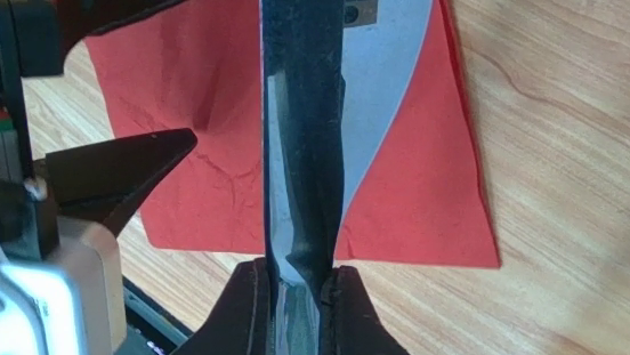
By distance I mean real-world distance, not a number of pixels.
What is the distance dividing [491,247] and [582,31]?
9.3 centimetres

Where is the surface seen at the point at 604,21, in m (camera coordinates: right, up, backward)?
(0.089, 0.048, -0.229)

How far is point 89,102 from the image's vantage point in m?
0.40

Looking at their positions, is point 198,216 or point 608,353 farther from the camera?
point 198,216

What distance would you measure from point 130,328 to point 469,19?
32.6cm

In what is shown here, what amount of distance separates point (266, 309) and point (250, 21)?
0.21m

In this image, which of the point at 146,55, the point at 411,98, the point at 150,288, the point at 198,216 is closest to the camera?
the point at 411,98

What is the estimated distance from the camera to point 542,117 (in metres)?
0.26

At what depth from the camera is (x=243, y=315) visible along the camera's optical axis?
0.11m

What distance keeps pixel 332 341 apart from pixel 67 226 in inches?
4.51

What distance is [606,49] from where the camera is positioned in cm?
23.3

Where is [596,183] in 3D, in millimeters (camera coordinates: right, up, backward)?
(96, -2, -254)

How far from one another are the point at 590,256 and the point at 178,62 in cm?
19.6

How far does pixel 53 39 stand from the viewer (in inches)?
8.32

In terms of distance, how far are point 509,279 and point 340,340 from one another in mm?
207

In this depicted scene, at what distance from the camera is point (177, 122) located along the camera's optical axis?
35.9cm

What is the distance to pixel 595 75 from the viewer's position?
0.781 ft

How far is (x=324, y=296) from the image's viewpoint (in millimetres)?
120

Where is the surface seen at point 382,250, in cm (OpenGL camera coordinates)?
(2.9, -3.2, -32.3)

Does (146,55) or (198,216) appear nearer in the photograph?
(146,55)

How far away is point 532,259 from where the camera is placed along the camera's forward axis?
28.3 cm

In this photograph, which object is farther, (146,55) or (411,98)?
(146,55)

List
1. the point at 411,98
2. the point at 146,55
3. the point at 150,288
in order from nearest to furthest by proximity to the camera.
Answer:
the point at 411,98 → the point at 146,55 → the point at 150,288
